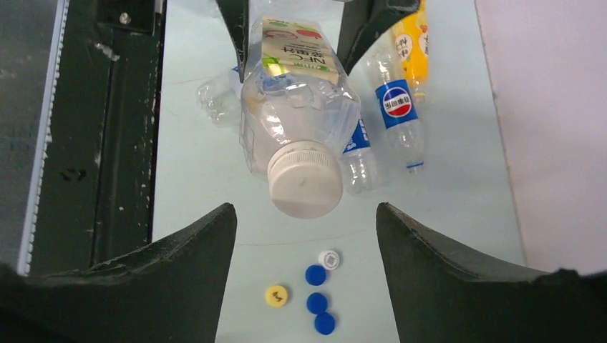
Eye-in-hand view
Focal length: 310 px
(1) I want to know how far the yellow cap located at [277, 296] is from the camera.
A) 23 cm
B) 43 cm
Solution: B
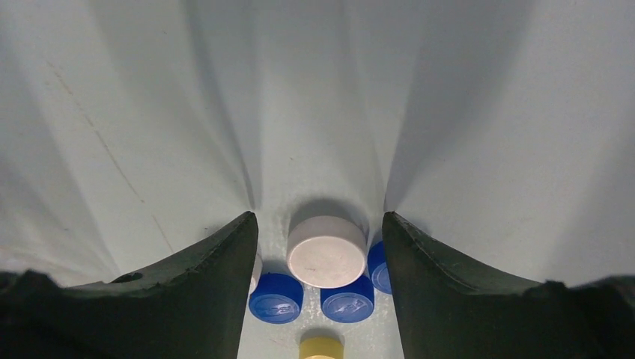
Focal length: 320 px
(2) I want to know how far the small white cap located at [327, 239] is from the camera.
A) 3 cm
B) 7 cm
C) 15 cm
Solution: C
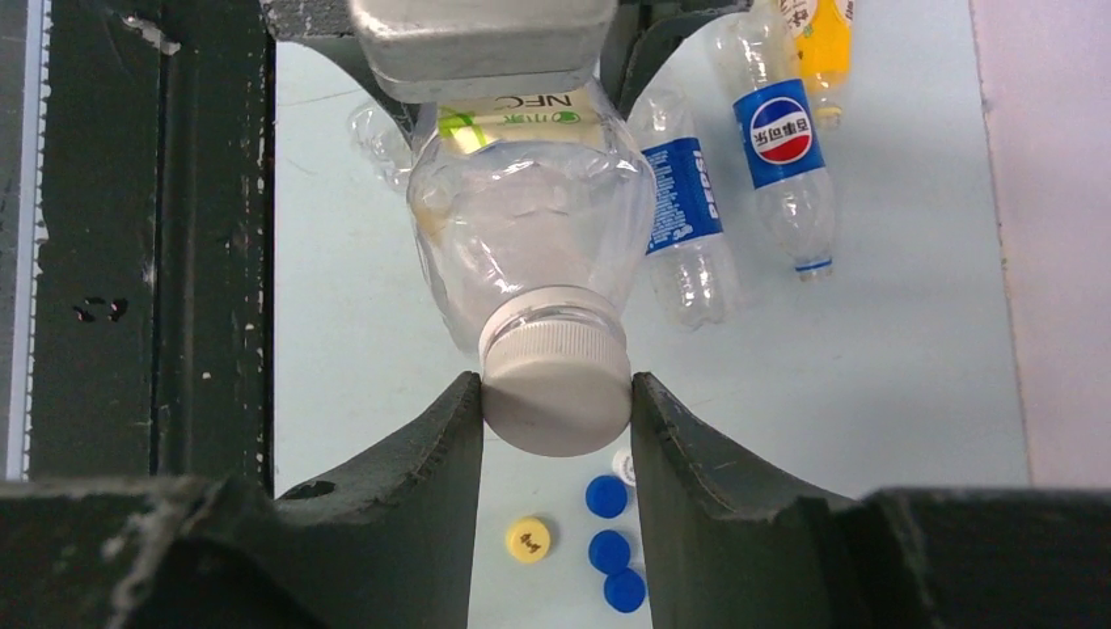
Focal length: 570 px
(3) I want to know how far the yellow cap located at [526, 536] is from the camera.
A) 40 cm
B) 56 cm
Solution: A
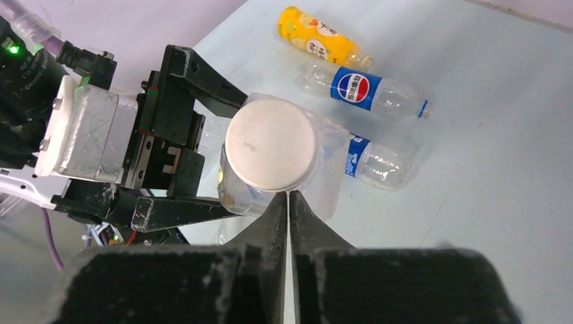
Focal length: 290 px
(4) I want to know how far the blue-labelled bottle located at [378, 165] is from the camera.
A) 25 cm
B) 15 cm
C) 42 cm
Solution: C
